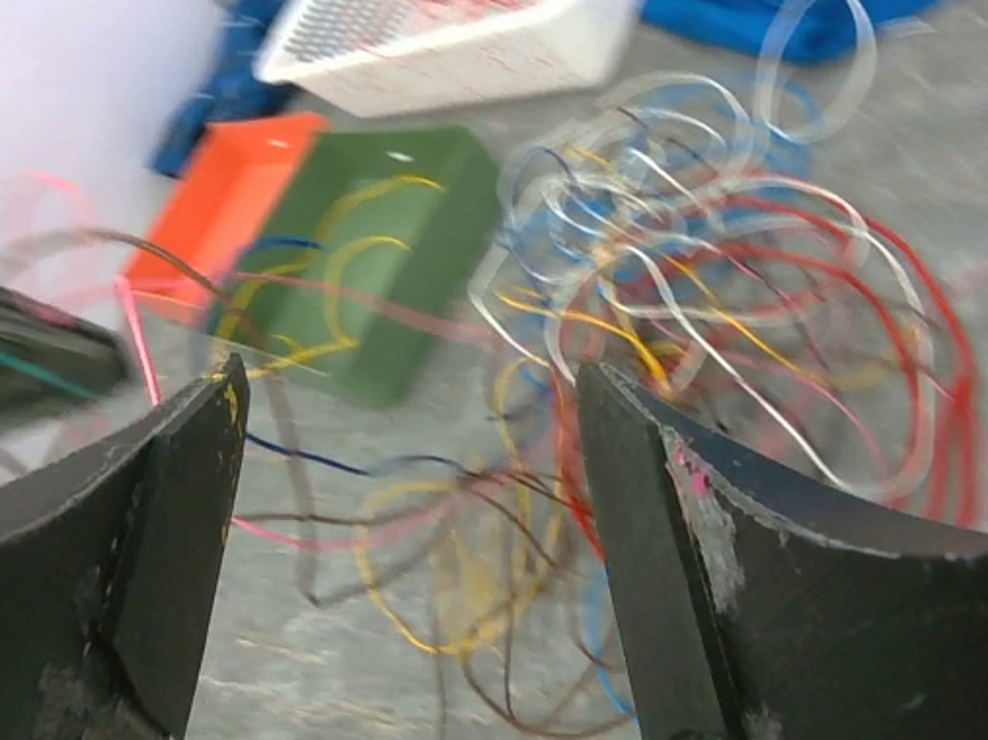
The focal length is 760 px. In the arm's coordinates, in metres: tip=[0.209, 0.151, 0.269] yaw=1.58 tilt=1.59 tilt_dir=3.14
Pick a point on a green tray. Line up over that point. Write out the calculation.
Green tray: at (445, 222)
Spot straight below the gripper: (774, 667)
Gap right in the picture ~ -0.119 m
Gap up in the picture ~ 0.286 m
Picture right, in the arm's axes = (cos(yaw), sin(yaw)) = (cos(1.58), sin(1.58)) = (-0.009, 1.000)
Picture up, in the arm's axes = (-sin(yaw), cos(yaw)) = (-1.000, -0.009)
Move = gap right * picture right + gap up * picture up = -0.119 * (-0.009, 1.000) + 0.286 * (-1.000, -0.009) = (-0.285, -0.122) m
Target = tip + move = (0.209, 0.151) + (-0.285, -0.122) = (-0.076, 0.029) m
Length of the move = sqrt((-0.285)**2 + (-0.122)**2) = 0.310 m
Lined up to begin with (within 0.02 m)? 0.310 >= 0.02, so no
